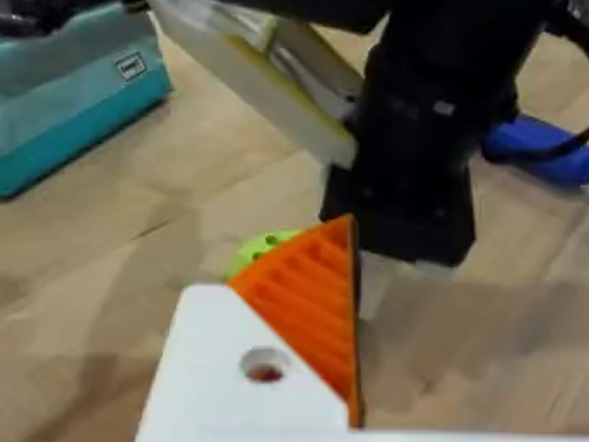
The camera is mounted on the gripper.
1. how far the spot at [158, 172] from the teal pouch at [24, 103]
0.104m
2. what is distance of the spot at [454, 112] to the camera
0.229m
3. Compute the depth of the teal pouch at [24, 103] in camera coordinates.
0.450m
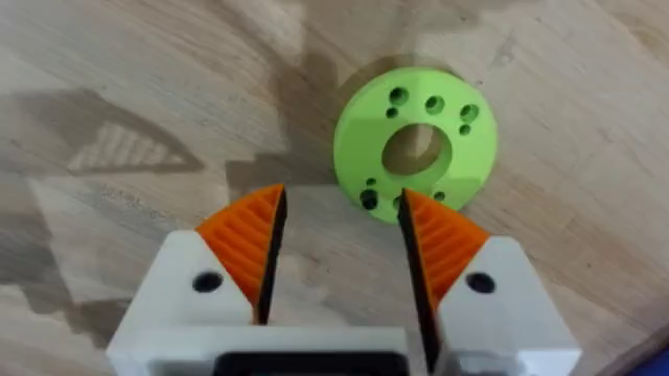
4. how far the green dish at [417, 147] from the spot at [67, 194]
0.213m
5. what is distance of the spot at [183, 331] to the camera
0.100m
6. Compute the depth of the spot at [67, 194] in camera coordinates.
0.229m
